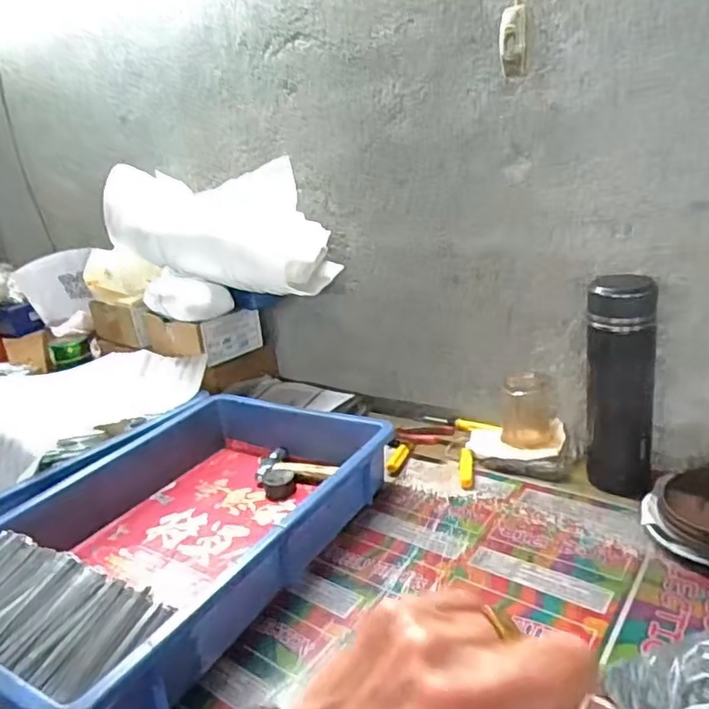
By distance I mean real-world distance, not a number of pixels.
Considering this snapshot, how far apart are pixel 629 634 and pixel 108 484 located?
0.555m

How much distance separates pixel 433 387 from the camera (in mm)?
844

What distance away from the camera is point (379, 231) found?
0.796 meters

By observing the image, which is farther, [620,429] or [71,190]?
[71,190]

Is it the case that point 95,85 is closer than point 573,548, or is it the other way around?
point 573,548

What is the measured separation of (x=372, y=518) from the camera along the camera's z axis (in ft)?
2.131

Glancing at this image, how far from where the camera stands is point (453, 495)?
0.675m

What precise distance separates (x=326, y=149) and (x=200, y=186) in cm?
22.7

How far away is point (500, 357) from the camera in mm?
756

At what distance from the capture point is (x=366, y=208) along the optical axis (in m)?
0.795

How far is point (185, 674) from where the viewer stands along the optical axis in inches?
18.06

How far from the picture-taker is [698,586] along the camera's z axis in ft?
1.685

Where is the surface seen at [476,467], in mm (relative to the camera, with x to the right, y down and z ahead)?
(145, 135, 715)

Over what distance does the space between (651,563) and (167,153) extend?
888 millimetres

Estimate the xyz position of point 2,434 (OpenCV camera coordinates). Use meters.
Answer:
(-0.421, 0.096, 0.718)

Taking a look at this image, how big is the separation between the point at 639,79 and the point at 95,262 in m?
0.827

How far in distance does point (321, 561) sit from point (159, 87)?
30.01 inches

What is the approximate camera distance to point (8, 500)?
636 mm

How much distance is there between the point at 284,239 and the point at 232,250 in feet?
0.234

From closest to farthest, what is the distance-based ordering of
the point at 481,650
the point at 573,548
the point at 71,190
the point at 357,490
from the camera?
the point at 481,650
the point at 573,548
the point at 357,490
the point at 71,190

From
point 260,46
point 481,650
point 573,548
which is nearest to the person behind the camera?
point 481,650

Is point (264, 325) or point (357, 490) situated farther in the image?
point (264, 325)

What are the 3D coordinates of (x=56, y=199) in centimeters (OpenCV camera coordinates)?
(-59.1, -30.8, 119.2)
